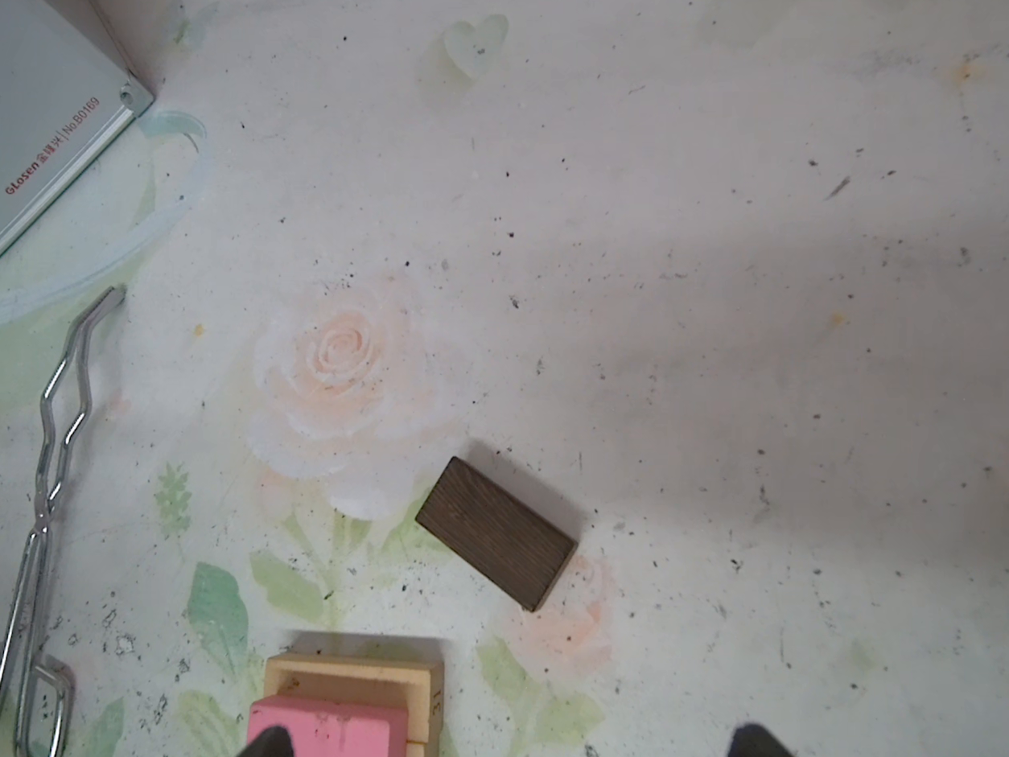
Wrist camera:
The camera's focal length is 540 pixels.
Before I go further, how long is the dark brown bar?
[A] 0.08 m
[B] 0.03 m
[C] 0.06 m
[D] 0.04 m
[C]
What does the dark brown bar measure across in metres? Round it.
0.03 m
